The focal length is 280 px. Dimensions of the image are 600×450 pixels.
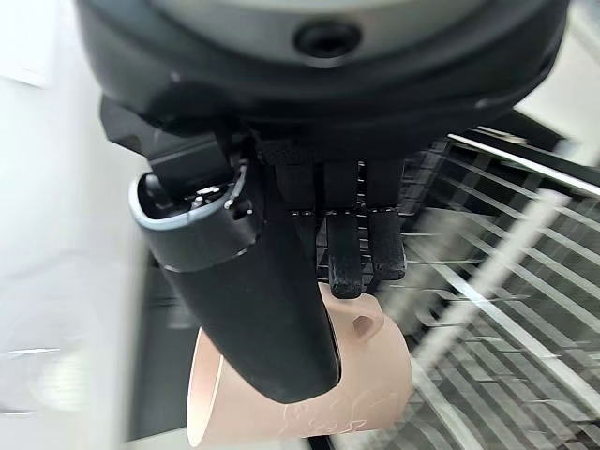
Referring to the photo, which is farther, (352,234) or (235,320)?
(352,234)

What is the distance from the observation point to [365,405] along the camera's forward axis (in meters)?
0.148

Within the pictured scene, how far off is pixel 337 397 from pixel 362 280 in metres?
0.060

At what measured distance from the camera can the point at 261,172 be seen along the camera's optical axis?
6.8 centimetres

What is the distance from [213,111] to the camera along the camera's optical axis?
5.5 centimetres

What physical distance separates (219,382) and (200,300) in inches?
2.58

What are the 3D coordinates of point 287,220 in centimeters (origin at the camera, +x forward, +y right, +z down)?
(7.3, -0.3, -0.4)

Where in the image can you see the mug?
[366, 380]

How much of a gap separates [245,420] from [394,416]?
0.281 ft

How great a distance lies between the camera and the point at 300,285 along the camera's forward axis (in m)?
0.076

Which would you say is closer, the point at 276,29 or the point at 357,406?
the point at 276,29

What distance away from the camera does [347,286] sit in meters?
0.130

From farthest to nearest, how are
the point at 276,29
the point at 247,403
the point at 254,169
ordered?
the point at 247,403 > the point at 254,169 > the point at 276,29

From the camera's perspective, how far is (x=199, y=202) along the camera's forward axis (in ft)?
0.200

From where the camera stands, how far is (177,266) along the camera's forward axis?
0.210 ft

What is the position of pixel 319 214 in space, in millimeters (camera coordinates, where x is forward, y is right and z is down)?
(149, 10, -11)

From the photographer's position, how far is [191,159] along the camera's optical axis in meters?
0.060

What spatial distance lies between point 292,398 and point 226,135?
0.087 m
